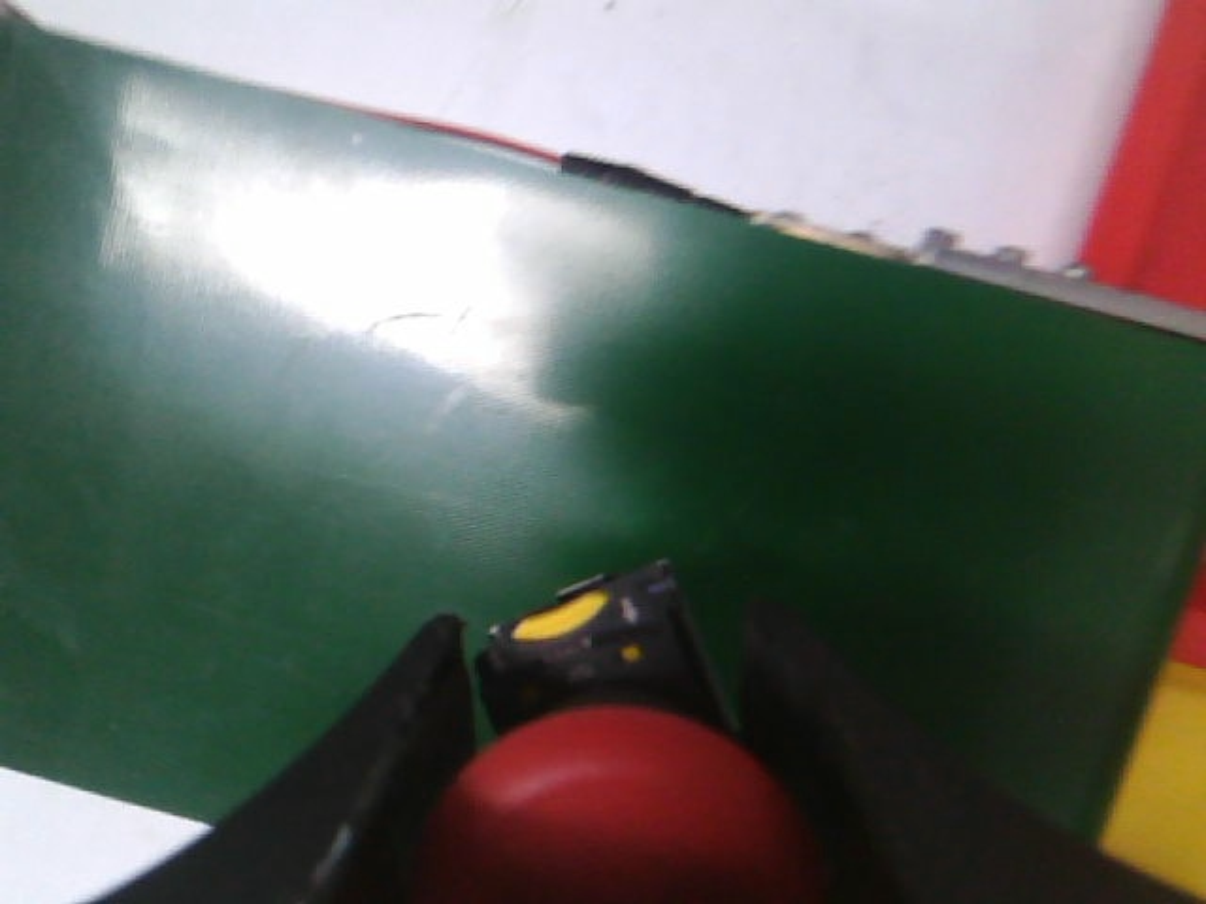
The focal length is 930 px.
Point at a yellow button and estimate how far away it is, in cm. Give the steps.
Location: (568, 616)
Edges: (515, 638), (608, 599)
Size in pixels = √((608 − 515)² + (638 − 599)²) = 101 px
True size ≈ 1.2 cm
Distance = focal length × true size ÷ size in pixels = 930 × 1.2 ÷ 101 = 11.0 cm
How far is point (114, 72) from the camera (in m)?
0.186
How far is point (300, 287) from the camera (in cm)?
18.9
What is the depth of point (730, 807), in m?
0.079
